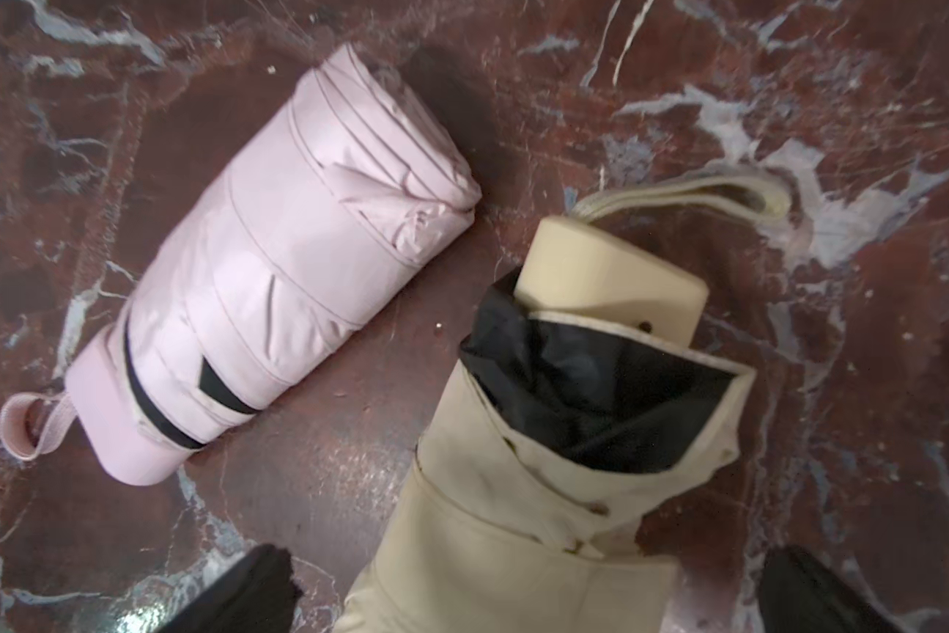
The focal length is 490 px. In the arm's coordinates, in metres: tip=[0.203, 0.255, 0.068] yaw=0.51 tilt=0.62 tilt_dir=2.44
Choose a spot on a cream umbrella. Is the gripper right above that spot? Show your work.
Cream umbrella: pixel (547, 450)
Going straight down, the gripper lands at: (545, 537)
Offset right in the image ≈ 0.002 m
Offset up in the image ≈ 0.018 m
Image right, in the arm's axes = (cos(yaw), sin(yaw)) = (cos(0.51), sin(0.51)) = (0.873, 0.488)
Image up, in the arm's axes = (-sin(yaw), cos(yaw)) = (-0.488, 0.873)
Move = offset right × image right + offset up × image up = 0.002 × (0.873, 0.488) + 0.018 × (-0.488, 0.873) = (-0.007, 0.017) m
Target = tip + move = (0.203, 0.255) + (-0.007, 0.017) = (0.196, 0.272) m
Distance to move = √((-0.007)² + 0.017²) = 0.018 m
Lined up (within 0.02 m)? 0.018 < 0.02, so yes
